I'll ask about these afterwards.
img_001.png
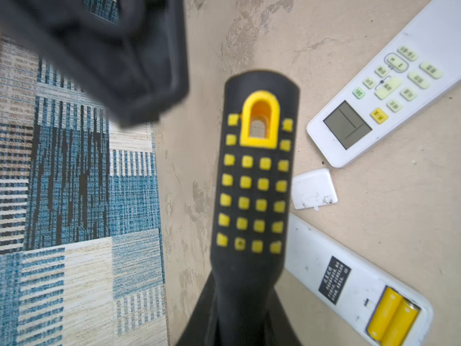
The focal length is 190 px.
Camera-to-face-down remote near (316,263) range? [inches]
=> 7.5
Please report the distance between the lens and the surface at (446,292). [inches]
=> 5.3
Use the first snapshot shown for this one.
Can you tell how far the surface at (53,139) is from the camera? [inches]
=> 18.2
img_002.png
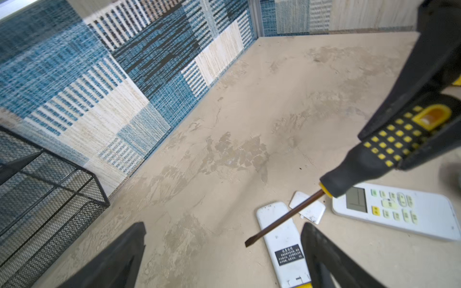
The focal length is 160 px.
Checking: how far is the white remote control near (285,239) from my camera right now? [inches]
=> 9.9
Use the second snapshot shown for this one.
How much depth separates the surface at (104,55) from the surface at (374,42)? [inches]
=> 2.6
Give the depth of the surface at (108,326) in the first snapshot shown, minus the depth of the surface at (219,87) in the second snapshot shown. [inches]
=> -6.3
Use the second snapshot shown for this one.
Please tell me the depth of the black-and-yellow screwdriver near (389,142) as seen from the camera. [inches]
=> 4.3
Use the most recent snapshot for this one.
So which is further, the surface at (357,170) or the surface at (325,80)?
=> surface at (325,80)
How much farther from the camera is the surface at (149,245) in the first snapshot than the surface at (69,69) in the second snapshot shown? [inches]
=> 6.8
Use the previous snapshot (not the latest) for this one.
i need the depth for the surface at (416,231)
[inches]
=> 5.8
